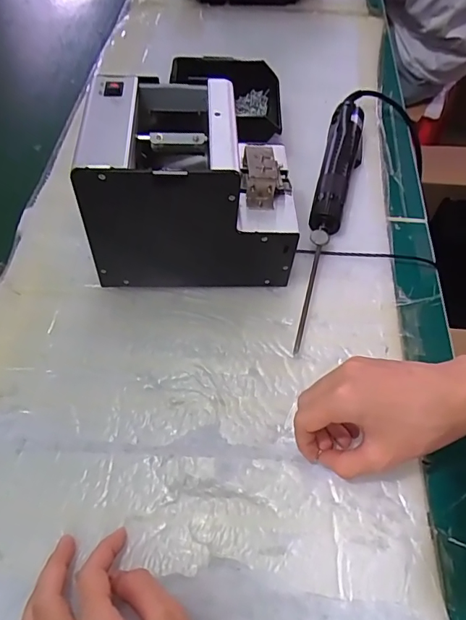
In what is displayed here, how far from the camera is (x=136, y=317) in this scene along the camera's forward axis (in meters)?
0.44

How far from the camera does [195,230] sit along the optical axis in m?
0.40

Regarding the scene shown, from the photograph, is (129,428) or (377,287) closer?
(129,428)

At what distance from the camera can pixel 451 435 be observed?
0.991 ft

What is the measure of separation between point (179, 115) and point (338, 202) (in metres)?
0.18

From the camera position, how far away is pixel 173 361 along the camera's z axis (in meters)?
0.41

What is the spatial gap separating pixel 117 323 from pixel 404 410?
0.855 ft

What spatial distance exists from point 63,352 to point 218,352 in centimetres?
13.8

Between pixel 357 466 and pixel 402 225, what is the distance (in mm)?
301

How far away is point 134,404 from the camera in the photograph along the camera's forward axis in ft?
1.28

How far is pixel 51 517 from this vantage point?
338mm

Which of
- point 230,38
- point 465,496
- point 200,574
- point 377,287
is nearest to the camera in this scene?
point 200,574

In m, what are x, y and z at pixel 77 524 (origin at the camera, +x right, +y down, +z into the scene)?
(-0.111, 0.154, 0.335)

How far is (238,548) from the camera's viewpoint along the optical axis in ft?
1.08

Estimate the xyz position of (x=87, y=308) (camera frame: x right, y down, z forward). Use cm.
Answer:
(-13.9, -0.1, 44.5)

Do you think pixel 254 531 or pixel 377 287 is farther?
pixel 377 287

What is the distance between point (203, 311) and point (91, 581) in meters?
0.24

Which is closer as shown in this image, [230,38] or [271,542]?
[271,542]

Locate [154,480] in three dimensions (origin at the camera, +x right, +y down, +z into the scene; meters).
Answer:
(-0.060, 0.130, 0.355)

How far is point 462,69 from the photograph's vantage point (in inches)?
42.85

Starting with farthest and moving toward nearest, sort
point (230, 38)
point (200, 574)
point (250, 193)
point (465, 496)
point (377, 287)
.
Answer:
point (230, 38) → point (377, 287) → point (250, 193) → point (465, 496) → point (200, 574)

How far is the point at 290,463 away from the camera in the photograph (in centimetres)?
36.4

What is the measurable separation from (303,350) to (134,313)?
0.529 feet
